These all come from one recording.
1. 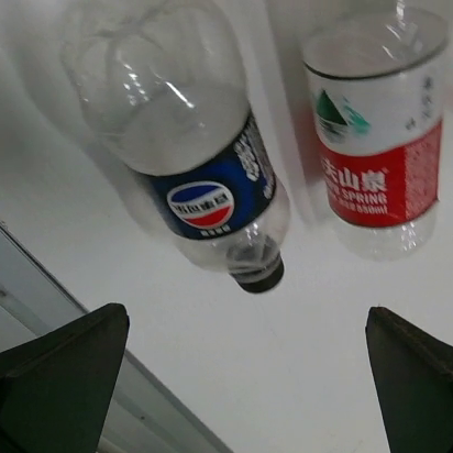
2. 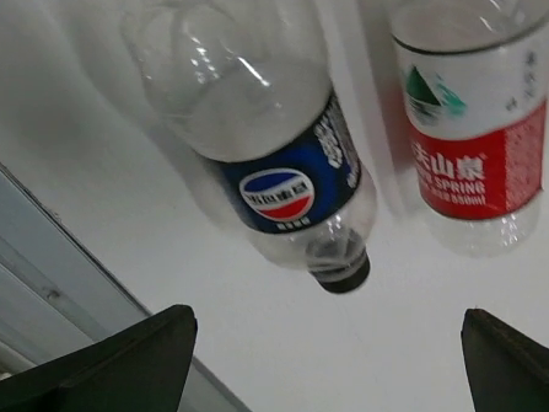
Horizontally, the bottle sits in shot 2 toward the right.
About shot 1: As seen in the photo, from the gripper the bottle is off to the right.
